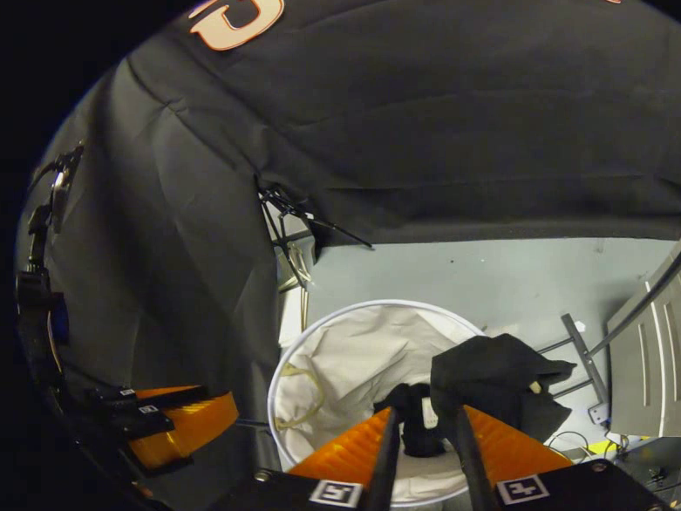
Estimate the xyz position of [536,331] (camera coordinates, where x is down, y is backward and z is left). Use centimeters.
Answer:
(26.5, -67.1, -59.6)

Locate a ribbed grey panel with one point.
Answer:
[679,356]

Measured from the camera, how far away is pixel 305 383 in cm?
40.7

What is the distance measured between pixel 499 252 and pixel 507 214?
0.575 feet

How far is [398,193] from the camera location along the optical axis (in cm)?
93.6

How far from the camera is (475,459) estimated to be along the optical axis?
7.5cm

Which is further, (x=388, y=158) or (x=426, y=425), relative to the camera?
(x=388, y=158)

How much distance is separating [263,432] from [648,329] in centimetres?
123.2

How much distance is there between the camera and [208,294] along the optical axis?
87.3 centimetres

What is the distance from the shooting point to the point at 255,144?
90.5 cm

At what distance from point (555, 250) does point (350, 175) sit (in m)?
0.816

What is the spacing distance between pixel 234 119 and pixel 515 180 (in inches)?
38.58

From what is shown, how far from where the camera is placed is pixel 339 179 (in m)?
0.961

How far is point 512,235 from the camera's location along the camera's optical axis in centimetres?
90.5

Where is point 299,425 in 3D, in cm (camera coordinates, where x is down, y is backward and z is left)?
(29.2, -35.9, 8.6)

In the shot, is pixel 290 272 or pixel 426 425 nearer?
pixel 426 425

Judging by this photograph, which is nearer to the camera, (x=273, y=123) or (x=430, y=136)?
(x=430, y=136)

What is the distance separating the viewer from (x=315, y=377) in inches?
16.78
